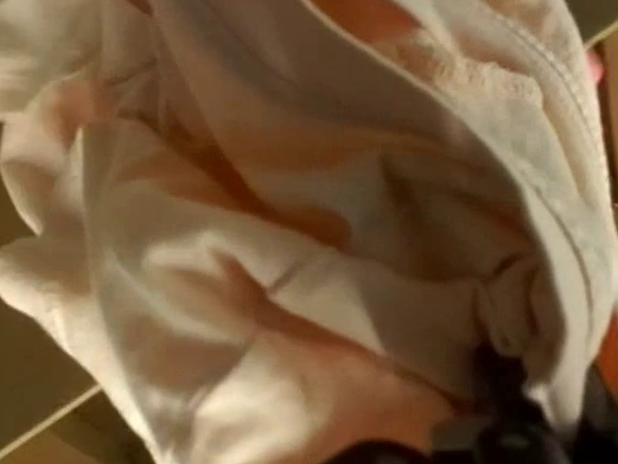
Give me the range from the camera to the cream-peach garment located at column 327, row 208. Measure in mm. Tell me briefly.
Answer:
Somewhere near 154 mm.
Let me know the depth of the point at column 397, row 400. Measure in mm. Tell me briefly.
Answer:
It's 149 mm away.
What's the depth of the point at column 381, row 272 in this frame, in mm? Tell me briefly.
Answer:
That's 149 mm.
How much is the distance from the point at column 397, row 400 to the point at column 381, row 272, in mm? Tell me briefly.
Answer:
It comes to 23 mm.
How much distance lies between the cream-peach garment located at column 327, row 208 and the point at column 191, row 44, point to point, in mm? Tell me briefly.
Answer:
I get 39 mm.
Give the depth of the point at column 191, row 44 relative to the camera. Measure in mm. Tell me briefly.
Answer:
It's roughly 162 mm from the lens.
camera to the point at column 272, row 402 distance pls
Measure in mm. Tell me briefly.
Answer:
I'd estimate 153 mm.
